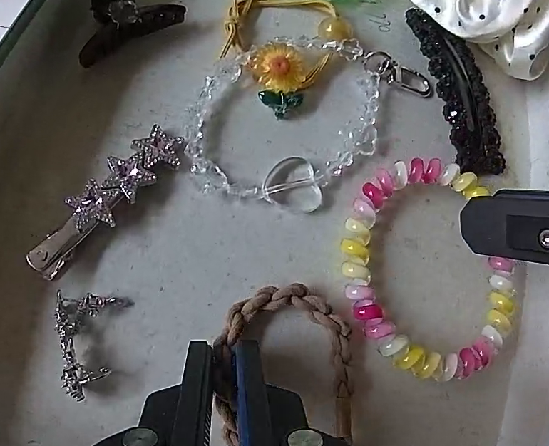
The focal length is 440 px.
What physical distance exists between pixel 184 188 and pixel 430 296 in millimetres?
91

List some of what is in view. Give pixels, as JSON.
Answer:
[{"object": "braided bracelet", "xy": [281, 300]}]

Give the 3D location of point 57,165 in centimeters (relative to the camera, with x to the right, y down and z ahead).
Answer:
(-7.2, -2.0, 13.3)

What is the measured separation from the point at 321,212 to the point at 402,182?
3.2cm

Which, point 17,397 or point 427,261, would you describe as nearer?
point 17,397

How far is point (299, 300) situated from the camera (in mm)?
134

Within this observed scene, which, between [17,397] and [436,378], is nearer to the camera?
[17,397]

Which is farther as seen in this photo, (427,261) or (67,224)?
(427,261)

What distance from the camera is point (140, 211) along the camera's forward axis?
13.5 centimetres

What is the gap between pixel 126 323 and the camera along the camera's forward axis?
0.124 m

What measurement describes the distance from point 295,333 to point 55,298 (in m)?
0.076

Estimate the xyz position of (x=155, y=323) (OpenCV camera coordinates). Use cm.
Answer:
(-3.6, 3.0, 12.6)

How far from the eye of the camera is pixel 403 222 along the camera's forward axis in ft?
0.497

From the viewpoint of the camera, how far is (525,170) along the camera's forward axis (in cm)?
17.4

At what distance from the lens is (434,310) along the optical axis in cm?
14.5

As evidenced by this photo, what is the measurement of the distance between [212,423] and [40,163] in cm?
10.2

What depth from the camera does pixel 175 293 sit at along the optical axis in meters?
0.130

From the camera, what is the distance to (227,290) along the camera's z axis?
0.133 meters
